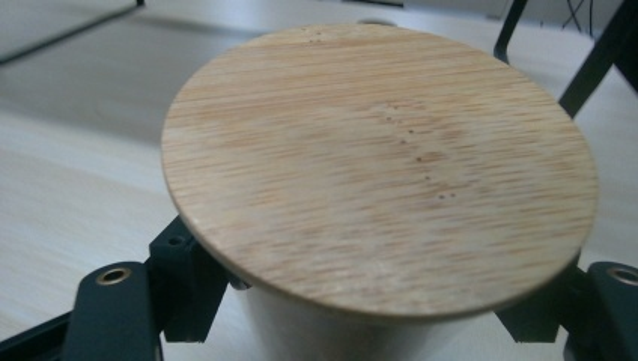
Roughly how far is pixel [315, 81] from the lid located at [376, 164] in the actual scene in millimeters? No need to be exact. 31
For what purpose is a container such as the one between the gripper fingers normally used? Storing things
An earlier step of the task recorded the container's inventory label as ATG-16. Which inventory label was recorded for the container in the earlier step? The recorded inventory label was ATG-16.
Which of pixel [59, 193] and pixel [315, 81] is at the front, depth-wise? pixel [315, 81]
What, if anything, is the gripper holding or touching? It appears to be gripping a wooden-topped container
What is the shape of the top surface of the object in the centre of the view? Round and flat
